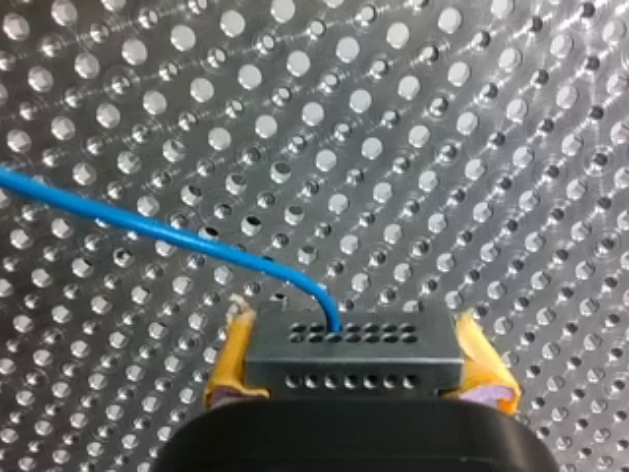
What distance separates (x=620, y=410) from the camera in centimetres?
29.6

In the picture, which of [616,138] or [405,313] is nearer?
[405,313]

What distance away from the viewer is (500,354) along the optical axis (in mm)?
286

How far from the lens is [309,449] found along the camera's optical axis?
0.077 meters

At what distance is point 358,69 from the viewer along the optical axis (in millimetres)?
235

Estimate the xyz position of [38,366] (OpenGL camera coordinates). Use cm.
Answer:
(-13.6, -6.4, -29.8)

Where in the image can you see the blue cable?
(122, 221)

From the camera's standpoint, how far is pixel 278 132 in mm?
247

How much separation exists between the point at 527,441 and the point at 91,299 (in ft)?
0.794

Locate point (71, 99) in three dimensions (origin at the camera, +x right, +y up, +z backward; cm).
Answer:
(-9.7, 5.5, -24.6)

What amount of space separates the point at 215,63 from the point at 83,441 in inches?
8.23

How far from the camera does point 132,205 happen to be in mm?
262

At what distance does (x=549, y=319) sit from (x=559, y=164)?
0.077 m

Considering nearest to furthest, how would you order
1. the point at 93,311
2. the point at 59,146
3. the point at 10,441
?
1. the point at 59,146
2. the point at 93,311
3. the point at 10,441

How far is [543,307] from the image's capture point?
274 millimetres

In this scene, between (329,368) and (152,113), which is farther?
(152,113)

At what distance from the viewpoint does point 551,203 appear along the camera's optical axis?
0.254 meters

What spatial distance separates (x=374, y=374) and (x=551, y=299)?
192 millimetres
